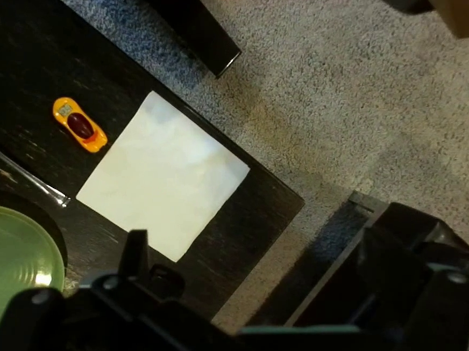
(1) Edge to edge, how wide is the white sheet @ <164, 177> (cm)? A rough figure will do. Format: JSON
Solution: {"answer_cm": 16}
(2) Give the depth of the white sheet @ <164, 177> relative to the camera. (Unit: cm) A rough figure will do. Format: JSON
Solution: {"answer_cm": 51}
